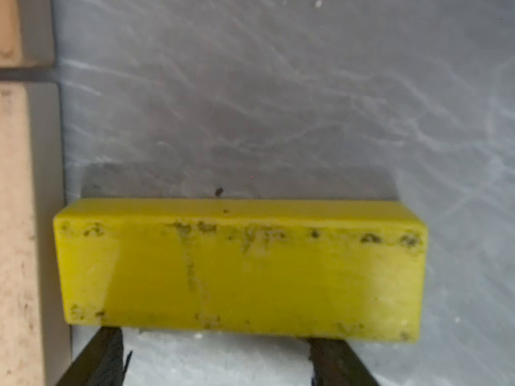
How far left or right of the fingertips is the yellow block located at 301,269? 1.9 centimetres to the right
